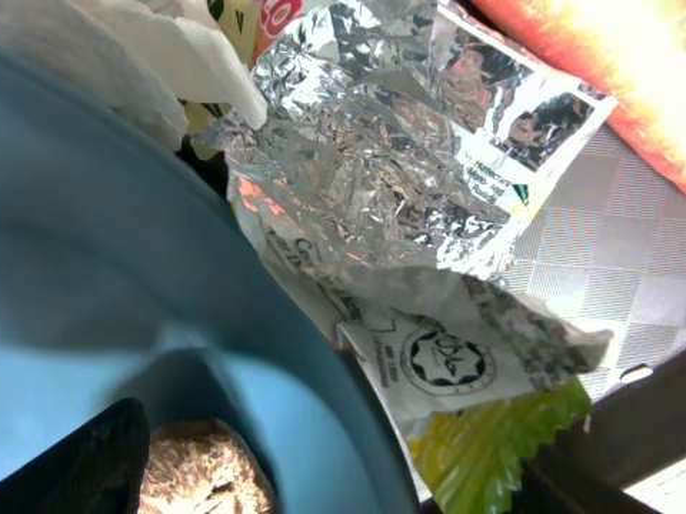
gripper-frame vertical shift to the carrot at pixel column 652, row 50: 7.0 cm up.
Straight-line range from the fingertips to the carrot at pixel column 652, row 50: 9.1 cm.
